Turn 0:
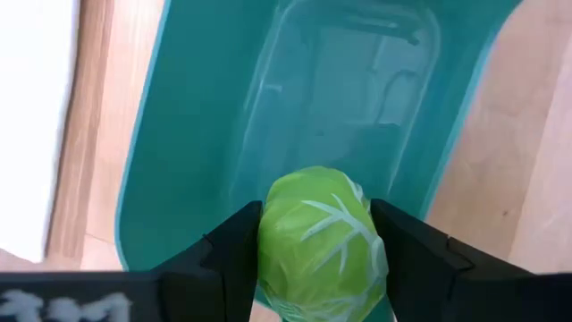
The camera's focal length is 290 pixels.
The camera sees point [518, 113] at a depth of 12 centimetres.
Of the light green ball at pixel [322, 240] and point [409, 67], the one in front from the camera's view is the light green ball at pixel [322, 240].
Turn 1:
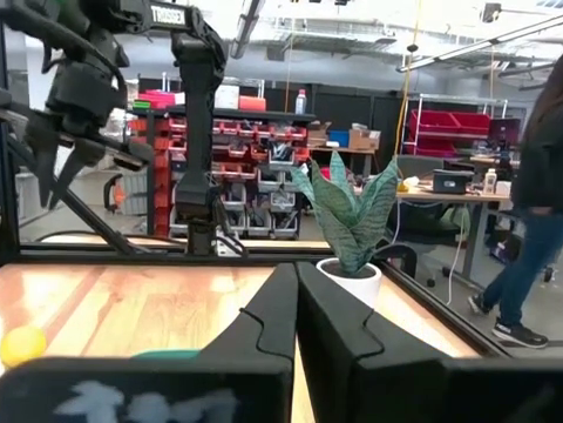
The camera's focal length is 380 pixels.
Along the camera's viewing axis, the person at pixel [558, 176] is 203 centimetres out.
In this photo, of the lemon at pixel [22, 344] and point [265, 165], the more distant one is point [265, 165].
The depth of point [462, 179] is 258 centimetres.
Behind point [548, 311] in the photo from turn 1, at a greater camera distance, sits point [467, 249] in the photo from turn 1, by 43 centimetres.
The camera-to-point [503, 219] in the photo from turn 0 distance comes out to 12 centimetres.
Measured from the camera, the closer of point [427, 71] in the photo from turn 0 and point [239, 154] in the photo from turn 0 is point [427, 71] in the photo from turn 0.
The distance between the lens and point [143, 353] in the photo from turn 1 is 44 centimetres.
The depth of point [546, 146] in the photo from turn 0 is 12 centimetres.
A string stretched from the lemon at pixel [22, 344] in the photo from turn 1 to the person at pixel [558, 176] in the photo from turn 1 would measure 238 centimetres.
